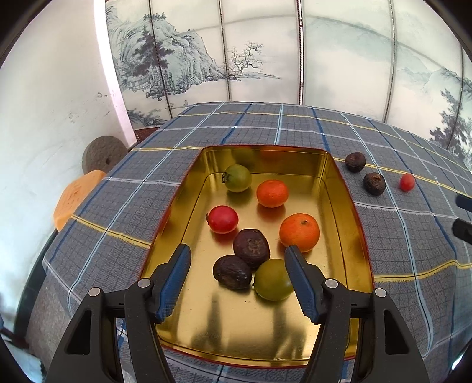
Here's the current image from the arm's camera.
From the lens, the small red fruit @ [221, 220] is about 18 cm away.
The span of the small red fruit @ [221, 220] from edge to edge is 3 cm.
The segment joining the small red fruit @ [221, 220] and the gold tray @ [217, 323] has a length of 10 cm.
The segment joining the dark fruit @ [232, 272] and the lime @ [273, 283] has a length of 3 cm.
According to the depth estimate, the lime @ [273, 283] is 12 cm from the camera.
